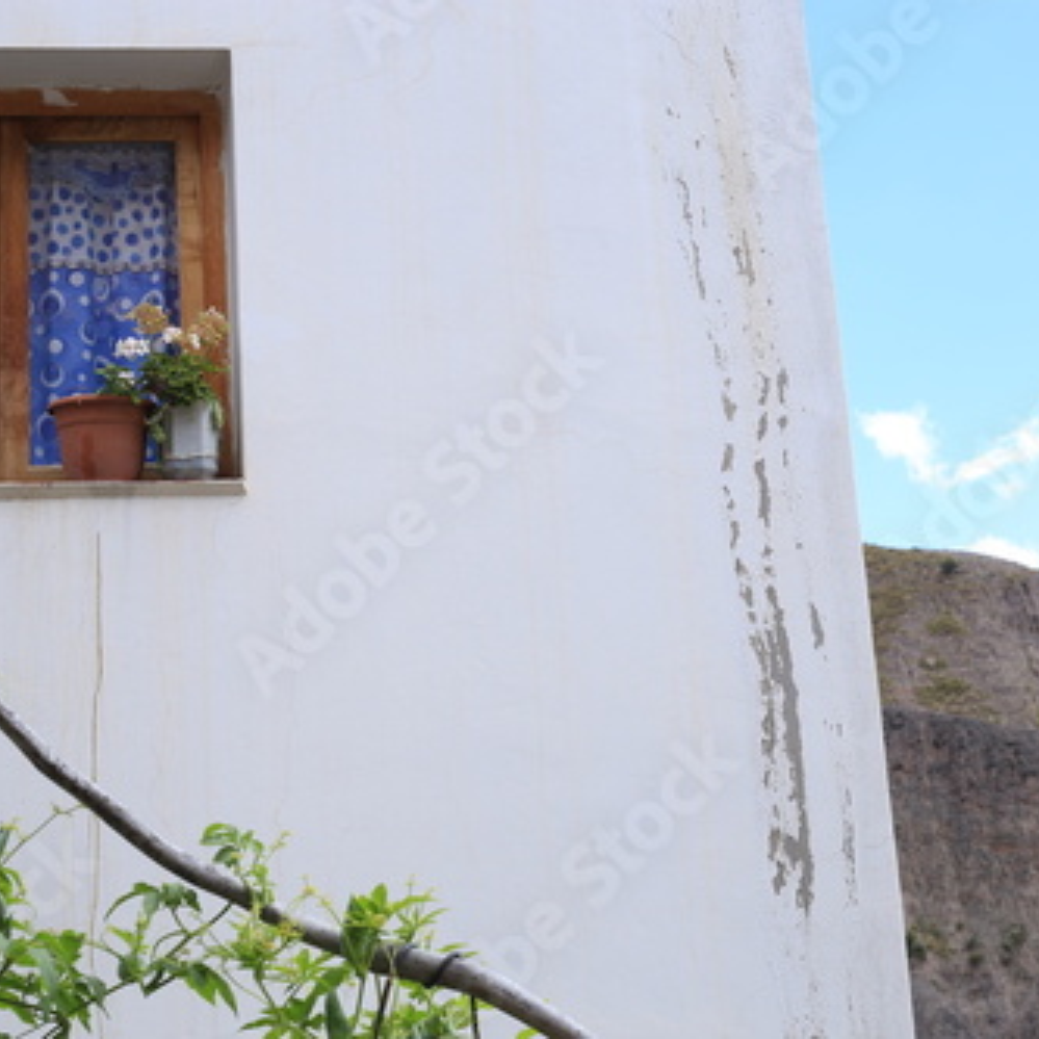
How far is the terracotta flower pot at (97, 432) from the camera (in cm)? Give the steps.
Edges: (57, 437), (145, 437)
Physical span ≈ 26.0 cm
Apparent span = 145 - 57 = 88 px
Focal length ≈ 1920 px
Depth = focal length · physical span / apparent span = 1920 · 26.0 / 88 = 567.3 cm
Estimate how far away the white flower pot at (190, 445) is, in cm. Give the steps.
Edges: (196, 402), (196, 479)
Physical span ≈ 22.7 cm
Apparent span = 479 - 402 = 77 px
Depth = focal length · physical span / apparent span = 1920 · 22.7 / 77 = 566.0 cm
